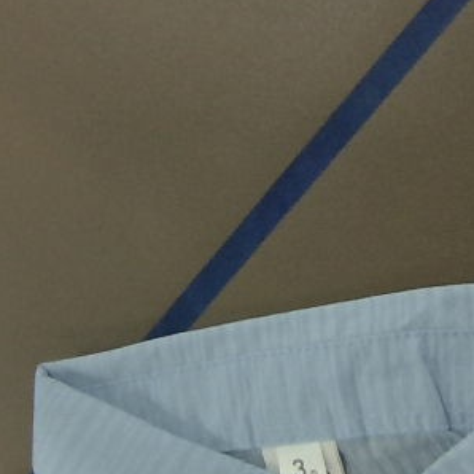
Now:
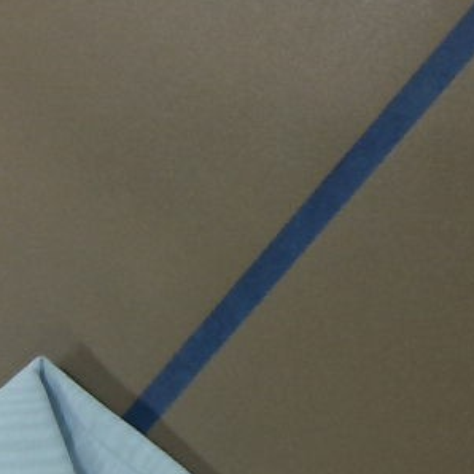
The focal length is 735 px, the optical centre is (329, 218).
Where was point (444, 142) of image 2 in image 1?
[384, 148]
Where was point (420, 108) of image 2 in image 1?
[362, 116]
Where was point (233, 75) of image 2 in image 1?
[190, 83]
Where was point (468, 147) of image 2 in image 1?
[406, 152]
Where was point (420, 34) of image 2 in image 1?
[363, 46]
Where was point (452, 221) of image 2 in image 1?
[391, 222]
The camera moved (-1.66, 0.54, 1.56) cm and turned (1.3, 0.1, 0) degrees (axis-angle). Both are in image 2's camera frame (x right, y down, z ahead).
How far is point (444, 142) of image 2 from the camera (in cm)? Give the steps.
Match in image 1: (384, 148)
Lens distortion: small
Without the rotation = (384, 148) rotated by (-1.3, -0.1, 0) degrees = (383, 165)
Shift in x = 383 − 444 = -61 px
Pixels from centre = 383 − 329 = 54 px
Depth = (focal length × move right − pixels from centre × move ahead) ÷ shift = (735 × (-1.66) − 54 × 1.56) ÷ (-61) = (-1220.1 − 84.24) ÷ (-61) = -1304.34 ÷ (-61) = 21.4 cm
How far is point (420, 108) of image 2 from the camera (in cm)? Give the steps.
Match in image 1: (362, 116)
Lens distortion: small
Without the rotation = (362, 116) rotated by (-1.3, -0.1, 0) degrees = (361, 133)
Shift in x = 361 − 420 = -59 px
Pixels from centre = 361 − 329 = 32 px
Depth = (focal length × move right − pixels from centre × move ahead) ÷ shift = (735 × (-1.66) − 32 × 1.56) ÷ (-59) = (-1220.1 − 49.92) ÷ (-59) = -1270.02 ÷ (-59) = 21.5 cm
